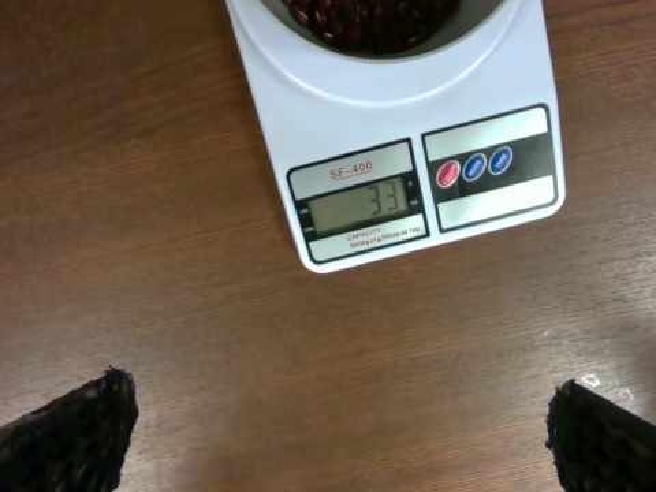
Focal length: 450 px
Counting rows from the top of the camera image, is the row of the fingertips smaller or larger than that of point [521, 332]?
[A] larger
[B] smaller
A
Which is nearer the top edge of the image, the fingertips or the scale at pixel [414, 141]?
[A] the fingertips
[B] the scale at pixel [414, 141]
B
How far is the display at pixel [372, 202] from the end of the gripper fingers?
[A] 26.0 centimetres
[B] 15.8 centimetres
B
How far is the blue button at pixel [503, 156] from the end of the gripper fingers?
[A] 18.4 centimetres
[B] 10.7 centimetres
A
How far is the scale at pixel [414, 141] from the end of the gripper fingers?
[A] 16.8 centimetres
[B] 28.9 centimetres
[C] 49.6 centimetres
A
